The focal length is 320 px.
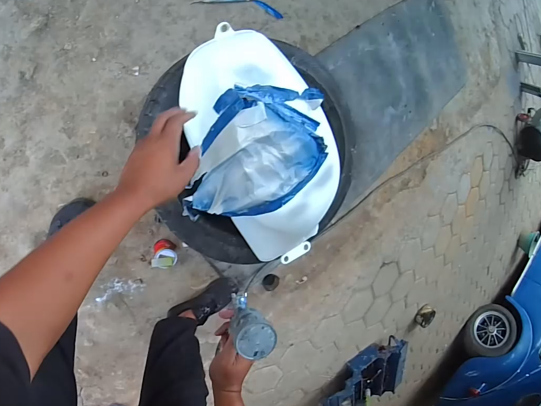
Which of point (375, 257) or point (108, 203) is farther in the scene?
point (375, 257)

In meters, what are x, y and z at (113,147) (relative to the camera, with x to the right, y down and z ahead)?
(-0.450, -0.174, 0.860)

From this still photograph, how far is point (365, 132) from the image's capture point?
1282 mm

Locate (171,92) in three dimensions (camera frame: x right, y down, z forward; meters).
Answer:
(-0.202, -0.247, 0.652)

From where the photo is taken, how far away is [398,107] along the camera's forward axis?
132.8cm

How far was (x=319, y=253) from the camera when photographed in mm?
1389

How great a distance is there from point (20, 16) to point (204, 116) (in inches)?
25.53

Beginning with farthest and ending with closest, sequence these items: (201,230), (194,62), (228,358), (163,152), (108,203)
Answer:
(201,230) > (194,62) > (228,358) > (163,152) > (108,203)

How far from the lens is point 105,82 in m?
0.802

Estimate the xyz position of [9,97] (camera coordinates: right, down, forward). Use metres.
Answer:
(-0.704, -0.338, 0.659)

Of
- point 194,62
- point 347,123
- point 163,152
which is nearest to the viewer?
point 163,152

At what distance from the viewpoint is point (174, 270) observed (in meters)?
1.098

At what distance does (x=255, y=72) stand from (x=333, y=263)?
1.019m

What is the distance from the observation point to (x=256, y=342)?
41.7 centimetres

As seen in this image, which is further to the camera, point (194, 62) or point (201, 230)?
point (201, 230)

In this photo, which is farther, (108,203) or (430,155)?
(430,155)

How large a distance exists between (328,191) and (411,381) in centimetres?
245.3

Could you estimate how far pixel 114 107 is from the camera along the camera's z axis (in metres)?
0.835

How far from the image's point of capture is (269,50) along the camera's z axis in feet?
2.094

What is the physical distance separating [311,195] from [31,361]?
0.581 m

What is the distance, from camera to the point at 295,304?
1.385 meters

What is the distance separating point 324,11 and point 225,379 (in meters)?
1.190

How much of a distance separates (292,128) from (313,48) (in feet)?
1.949
